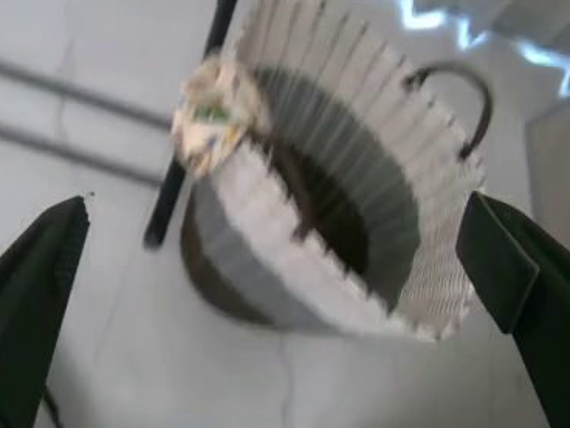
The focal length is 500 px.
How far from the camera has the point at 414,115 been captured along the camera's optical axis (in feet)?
2.574

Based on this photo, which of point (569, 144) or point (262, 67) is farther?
point (569, 144)

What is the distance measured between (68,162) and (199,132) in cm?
53.2

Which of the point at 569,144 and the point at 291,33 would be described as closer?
the point at 291,33

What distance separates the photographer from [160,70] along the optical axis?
3.780ft

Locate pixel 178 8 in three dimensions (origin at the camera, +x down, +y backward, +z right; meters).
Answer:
(-0.514, -1.241, -0.267)

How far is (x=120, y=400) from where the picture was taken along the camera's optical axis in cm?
86.8

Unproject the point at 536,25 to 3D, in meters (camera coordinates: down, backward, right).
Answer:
(-0.559, -1.561, 0.743)

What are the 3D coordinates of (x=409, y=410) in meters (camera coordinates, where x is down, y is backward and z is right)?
(0.397, -1.032, 0.250)

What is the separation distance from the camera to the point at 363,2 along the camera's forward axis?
1470 millimetres

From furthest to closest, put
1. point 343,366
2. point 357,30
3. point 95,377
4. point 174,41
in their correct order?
point 174,41
point 343,366
point 95,377
point 357,30

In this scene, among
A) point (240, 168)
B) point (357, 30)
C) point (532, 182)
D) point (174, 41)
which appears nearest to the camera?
point (240, 168)

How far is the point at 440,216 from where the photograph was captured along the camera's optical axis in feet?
2.559

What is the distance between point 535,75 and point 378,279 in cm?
108.2

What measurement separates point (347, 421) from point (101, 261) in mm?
571

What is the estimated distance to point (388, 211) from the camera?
2.957ft

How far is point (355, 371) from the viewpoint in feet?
3.370

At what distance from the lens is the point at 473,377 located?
3.643 feet

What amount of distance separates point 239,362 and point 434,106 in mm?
576

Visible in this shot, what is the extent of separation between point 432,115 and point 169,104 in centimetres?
60.8

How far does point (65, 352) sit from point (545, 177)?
1.241m

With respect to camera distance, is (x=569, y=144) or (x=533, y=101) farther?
(x=533, y=101)

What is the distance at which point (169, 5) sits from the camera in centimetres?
123.4
